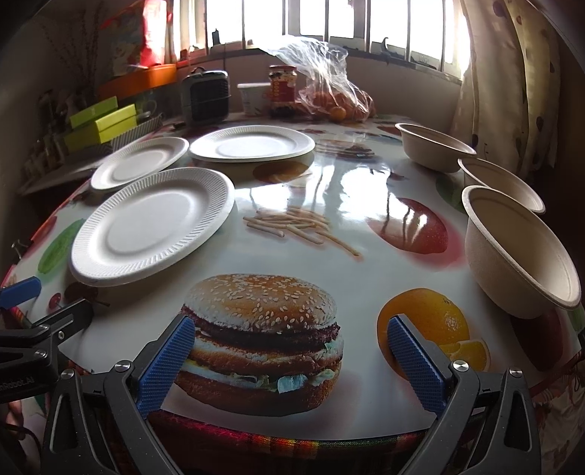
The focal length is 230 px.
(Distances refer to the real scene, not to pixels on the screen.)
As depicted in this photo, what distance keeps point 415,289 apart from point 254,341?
104mm

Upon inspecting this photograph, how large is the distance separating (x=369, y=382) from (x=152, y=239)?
184 millimetres

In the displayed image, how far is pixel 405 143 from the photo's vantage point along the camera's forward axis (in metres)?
0.284

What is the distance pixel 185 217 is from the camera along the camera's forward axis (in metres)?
0.186

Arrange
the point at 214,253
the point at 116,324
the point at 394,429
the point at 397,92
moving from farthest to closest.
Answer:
the point at 397,92 → the point at 214,253 → the point at 116,324 → the point at 394,429

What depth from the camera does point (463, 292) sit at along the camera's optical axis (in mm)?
126

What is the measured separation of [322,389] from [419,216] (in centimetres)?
17.5

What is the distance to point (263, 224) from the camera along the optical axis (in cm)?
18.0

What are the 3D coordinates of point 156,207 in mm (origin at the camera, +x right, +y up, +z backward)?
(-136, 32, -202)

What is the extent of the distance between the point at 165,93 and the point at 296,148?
2.241 ft

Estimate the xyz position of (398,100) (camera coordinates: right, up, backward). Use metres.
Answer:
(0.362, 0.474, -0.630)

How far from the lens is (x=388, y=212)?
197 millimetres

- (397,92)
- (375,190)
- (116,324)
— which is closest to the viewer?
(116,324)

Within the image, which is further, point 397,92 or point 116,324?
point 397,92

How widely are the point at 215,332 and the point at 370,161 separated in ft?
0.920

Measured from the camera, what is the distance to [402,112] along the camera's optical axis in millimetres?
652

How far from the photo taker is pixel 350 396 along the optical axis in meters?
0.085

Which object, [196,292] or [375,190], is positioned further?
[375,190]

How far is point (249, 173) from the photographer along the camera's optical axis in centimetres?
25.1

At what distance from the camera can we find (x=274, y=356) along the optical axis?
101mm

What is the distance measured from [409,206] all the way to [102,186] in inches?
15.30

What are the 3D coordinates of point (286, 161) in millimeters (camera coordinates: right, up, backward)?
(-7, 97, -281)

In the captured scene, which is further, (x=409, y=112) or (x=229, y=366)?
(x=409, y=112)
